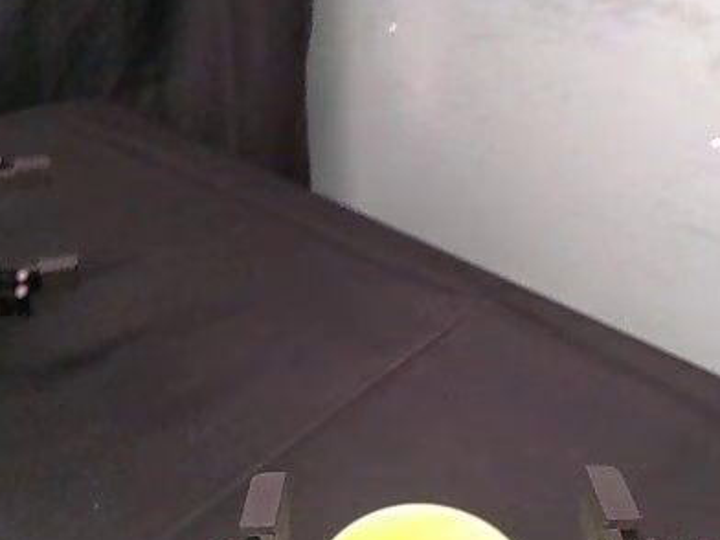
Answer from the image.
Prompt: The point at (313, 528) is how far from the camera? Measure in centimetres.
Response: 34.0 cm

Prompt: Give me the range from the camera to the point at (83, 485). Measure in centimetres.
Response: 36.3 cm

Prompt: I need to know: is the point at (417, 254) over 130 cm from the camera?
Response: nope

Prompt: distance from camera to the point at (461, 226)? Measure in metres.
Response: 0.894 m

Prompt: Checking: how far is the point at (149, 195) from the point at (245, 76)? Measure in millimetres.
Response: 307 mm

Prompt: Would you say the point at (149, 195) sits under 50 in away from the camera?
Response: yep

